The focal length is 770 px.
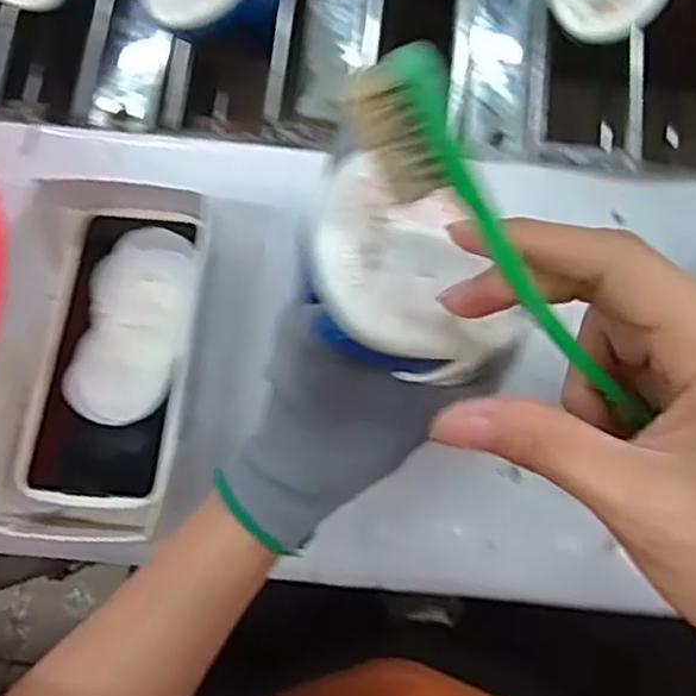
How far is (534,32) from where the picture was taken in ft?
1.764

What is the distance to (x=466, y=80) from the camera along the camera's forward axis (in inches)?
20.92

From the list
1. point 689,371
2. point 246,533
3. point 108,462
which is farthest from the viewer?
point 108,462

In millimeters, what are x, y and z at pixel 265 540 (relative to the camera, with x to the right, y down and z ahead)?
(-34, 80, 342)

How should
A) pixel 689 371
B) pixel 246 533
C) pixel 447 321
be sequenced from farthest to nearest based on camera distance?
1. pixel 246 533
2. pixel 447 321
3. pixel 689 371

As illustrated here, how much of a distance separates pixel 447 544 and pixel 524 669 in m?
0.138

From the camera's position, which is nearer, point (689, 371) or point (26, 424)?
point (689, 371)

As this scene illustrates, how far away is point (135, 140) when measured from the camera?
1.618 feet

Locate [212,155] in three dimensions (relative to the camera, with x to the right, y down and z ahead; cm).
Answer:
(-8.4, -11.9, 47.0)

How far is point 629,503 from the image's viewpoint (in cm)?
19.7

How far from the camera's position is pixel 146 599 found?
1.120 ft

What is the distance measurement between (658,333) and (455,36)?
1.358 ft

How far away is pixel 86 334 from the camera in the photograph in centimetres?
44.2

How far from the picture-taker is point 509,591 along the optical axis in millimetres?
437

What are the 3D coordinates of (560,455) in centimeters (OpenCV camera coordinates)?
(5.5, 2.7, 20.0)

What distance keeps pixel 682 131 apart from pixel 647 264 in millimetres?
658

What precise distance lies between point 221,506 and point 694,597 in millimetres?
207

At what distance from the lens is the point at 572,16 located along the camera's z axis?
46.3 cm

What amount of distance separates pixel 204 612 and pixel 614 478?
207mm

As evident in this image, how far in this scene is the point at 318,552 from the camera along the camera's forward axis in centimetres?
44.4

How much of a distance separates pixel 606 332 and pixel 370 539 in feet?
0.806

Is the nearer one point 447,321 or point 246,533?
point 447,321
